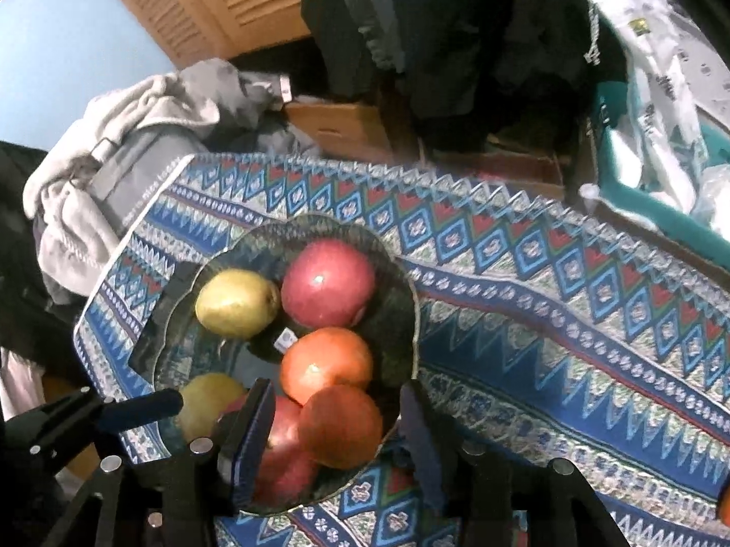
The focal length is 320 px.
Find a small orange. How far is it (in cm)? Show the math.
Pixel: (328, 356)
Edge pixels: (280, 375), (369, 351)
Size in the image = √((369 − 280)² + (375 − 351)²) = 92 px
Physical size ≈ 6.0 cm
Depth = focal length × physical size / size in the image = 320 × 6.0 / 92 = 20.9 cm
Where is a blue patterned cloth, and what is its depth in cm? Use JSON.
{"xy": [566, 338], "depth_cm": 17.1}
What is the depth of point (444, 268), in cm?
24.2
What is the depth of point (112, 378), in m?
0.332
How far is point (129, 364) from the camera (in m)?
0.337
